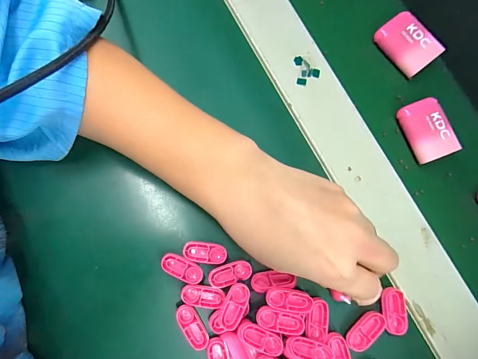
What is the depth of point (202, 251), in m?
0.234
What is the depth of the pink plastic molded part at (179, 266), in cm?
23.4
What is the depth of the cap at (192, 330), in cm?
23.1
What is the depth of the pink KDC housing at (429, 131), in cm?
25.6
